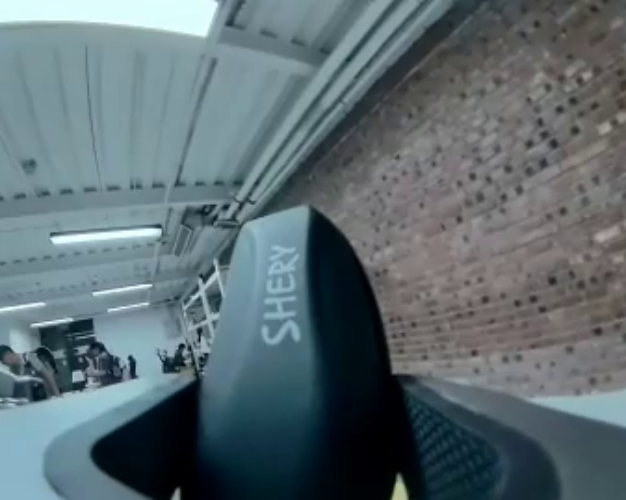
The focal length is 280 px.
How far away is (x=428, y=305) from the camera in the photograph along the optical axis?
5.584 feet

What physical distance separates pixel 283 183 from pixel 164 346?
409.0 centimetres

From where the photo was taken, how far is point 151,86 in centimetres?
153.1

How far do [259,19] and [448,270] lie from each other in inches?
73.85

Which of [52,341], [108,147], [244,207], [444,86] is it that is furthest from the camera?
[52,341]

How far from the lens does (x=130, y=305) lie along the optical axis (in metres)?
4.381

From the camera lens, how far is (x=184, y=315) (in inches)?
175.48

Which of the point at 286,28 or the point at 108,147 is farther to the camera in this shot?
the point at 108,147

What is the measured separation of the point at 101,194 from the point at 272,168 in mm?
1742

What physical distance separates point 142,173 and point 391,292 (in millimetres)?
2464

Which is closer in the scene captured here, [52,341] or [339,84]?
[339,84]

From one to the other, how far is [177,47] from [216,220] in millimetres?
2262

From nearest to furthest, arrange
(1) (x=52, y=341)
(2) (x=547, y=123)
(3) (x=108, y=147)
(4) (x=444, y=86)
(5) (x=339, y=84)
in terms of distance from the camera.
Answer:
(2) (x=547, y=123) < (4) (x=444, y=86) < (5) (x=339, y=84) < (3) (x=108, y=147) < (1) (x=52, y=341)

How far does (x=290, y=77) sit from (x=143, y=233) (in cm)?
215.1

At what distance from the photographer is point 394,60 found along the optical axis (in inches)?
62.03

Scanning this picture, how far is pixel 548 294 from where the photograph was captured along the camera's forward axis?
3.723ft

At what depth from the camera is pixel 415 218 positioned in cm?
169.6

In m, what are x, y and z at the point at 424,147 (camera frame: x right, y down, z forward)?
(0.671, -0.604, 1.560)

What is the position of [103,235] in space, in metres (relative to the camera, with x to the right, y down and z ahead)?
(-2.126, -0.134, 2.417)

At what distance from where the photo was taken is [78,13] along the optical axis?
0.675 m

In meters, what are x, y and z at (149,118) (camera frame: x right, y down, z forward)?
(-1.229, -0.992, 1.788)

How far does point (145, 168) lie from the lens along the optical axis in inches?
91.48

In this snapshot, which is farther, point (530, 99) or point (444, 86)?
point (444, 86)
